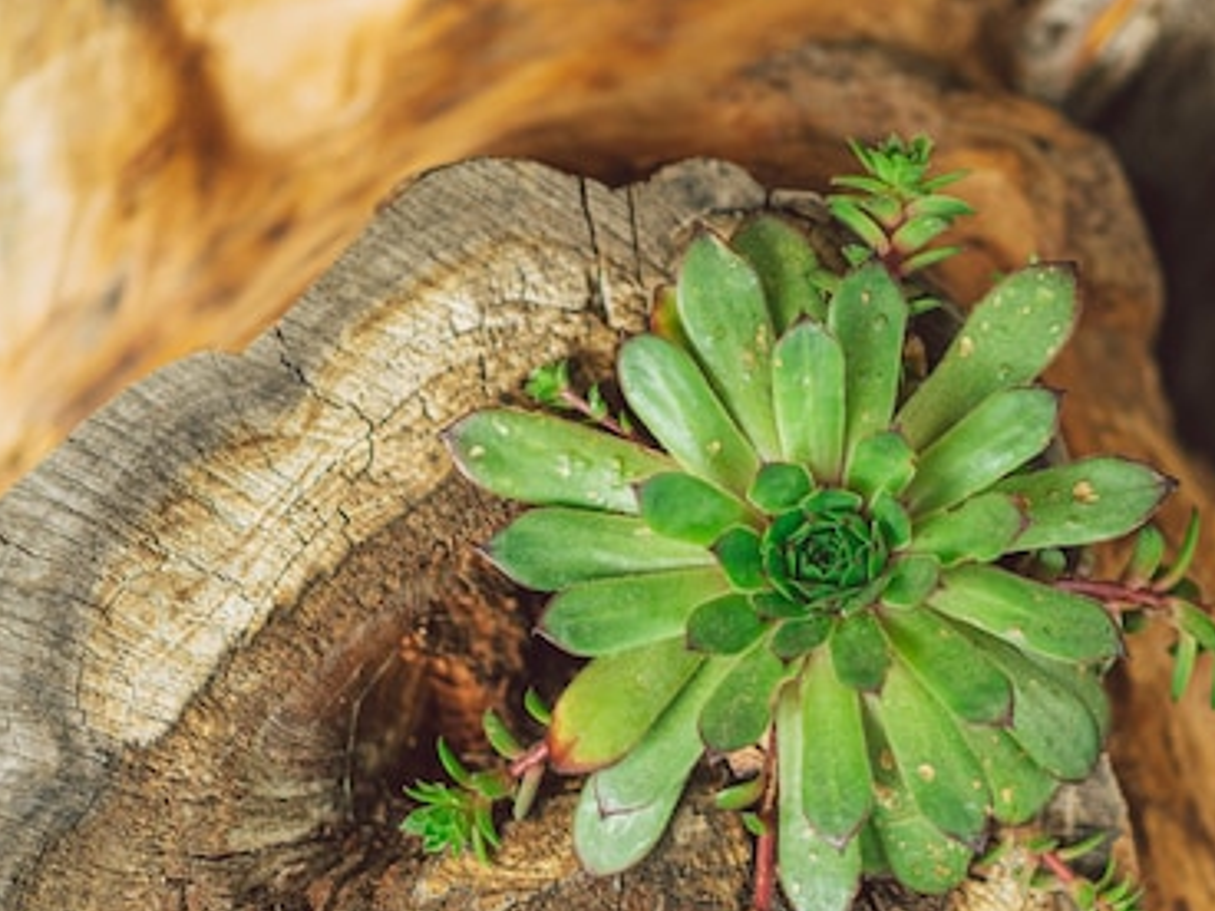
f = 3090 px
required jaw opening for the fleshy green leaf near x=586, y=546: 0.4 in
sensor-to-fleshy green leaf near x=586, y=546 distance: 16.3 in
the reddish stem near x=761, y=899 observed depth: 16.4 in
